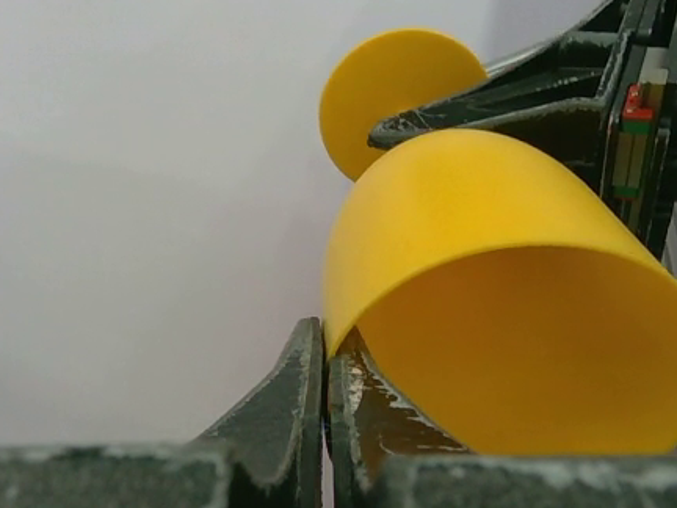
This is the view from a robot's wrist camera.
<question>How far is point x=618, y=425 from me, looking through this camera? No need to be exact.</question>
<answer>Approximately 6 inches</answer>
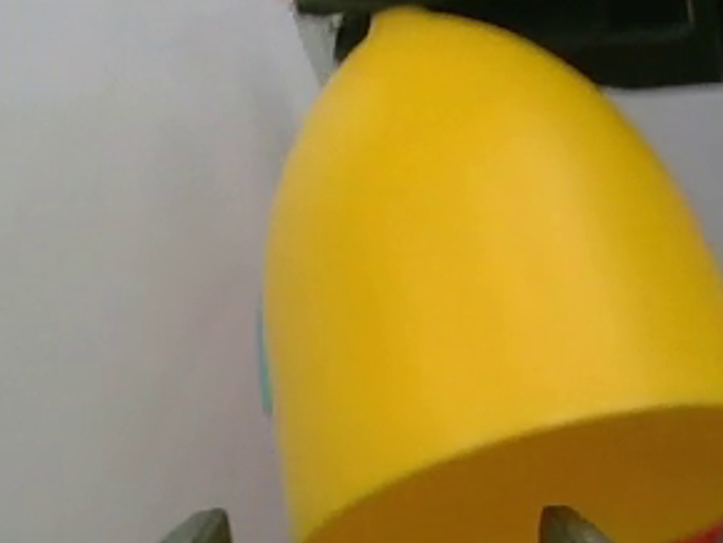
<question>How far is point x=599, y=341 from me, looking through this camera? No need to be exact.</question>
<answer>Approximately 6 inches</answer>
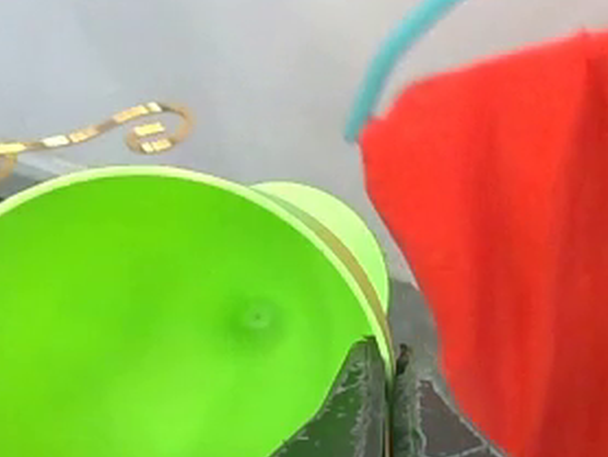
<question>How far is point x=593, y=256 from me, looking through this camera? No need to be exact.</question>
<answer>Approximately 15 inches</answer>
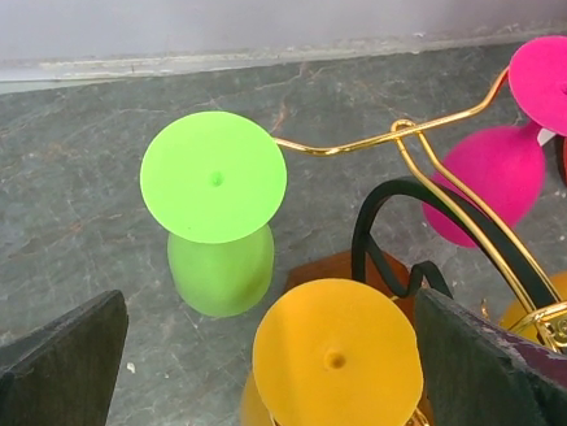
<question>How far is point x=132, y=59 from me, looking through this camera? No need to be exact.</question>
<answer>Approximately 23 inches</answer>
